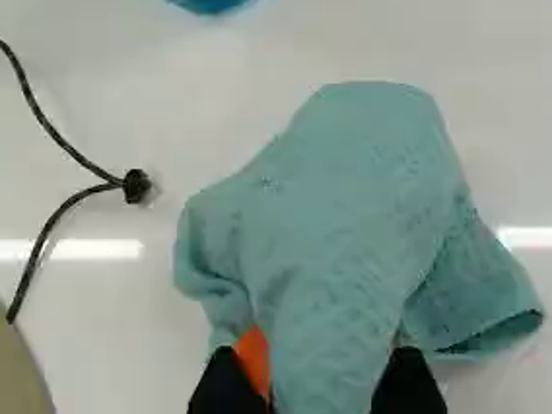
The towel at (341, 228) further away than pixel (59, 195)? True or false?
False
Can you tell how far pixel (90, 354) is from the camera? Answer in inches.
8.4 inches
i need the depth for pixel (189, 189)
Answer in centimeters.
24.9 centimeters
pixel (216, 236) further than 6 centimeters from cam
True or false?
True
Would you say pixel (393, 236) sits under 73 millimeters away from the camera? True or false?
False
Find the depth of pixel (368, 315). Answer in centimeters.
11.1 centimeters
